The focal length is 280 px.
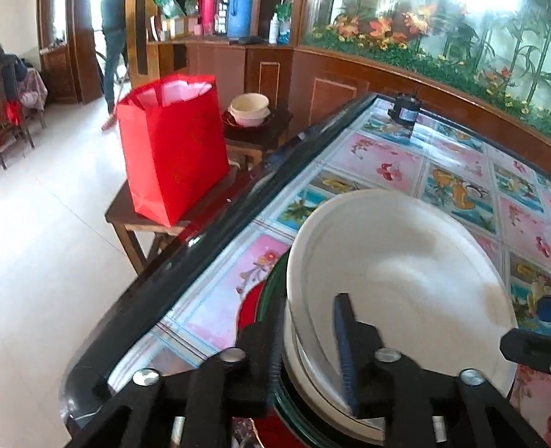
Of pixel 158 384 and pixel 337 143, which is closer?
pixel 158 384

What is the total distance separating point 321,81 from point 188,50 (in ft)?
2.56

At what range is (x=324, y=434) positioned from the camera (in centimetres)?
10.3

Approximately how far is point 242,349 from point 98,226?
1.51 meters

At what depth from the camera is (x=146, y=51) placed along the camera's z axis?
1.59 metres

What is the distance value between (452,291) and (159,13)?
6.602 ft

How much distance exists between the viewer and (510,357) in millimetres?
98

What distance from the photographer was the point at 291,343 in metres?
0.14

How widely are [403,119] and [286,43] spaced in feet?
3.43

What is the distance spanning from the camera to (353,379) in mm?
67

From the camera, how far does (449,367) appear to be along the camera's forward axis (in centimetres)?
12.9

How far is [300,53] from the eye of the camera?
1255 mm

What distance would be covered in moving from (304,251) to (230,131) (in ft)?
3.18

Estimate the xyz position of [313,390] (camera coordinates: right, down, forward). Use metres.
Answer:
(0.016, 0.078, 0.118)

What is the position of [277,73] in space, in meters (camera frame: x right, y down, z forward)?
(-0.009, -0.782, 1.341)

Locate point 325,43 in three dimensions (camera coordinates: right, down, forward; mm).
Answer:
(221, -901, 1200)

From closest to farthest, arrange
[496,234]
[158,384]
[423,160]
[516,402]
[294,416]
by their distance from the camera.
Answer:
[158,384] → [294,416] → [516,402] → [496,234] → [423,160]

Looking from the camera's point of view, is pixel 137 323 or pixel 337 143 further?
pixel 337 143

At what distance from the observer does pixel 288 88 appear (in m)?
1.42

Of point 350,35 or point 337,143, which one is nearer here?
point 337,143

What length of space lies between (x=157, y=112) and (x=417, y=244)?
0.49m

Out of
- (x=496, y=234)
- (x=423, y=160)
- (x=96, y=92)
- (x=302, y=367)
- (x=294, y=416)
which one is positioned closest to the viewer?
(x=294, y=416)

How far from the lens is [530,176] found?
460 mm
